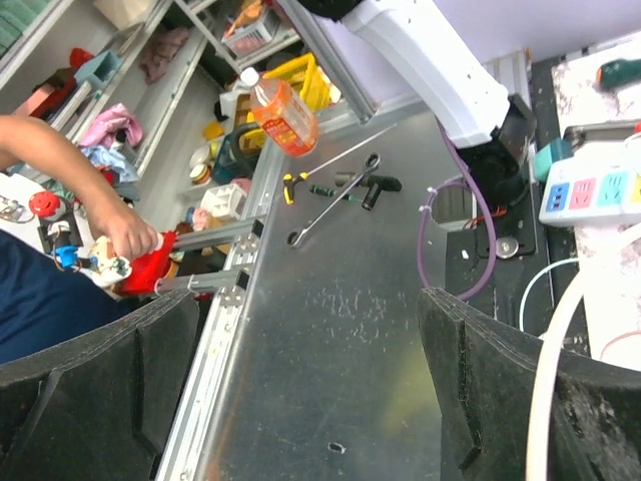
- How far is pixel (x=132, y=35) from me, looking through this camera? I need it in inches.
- 79.6 in
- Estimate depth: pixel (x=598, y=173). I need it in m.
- 0.452 m
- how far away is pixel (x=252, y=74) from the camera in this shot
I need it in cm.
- 72.9 cm
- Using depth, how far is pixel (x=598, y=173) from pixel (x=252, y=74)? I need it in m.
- 0.578 m
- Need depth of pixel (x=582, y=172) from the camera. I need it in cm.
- 46.5 cm
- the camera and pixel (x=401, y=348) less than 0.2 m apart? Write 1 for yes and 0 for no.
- 0
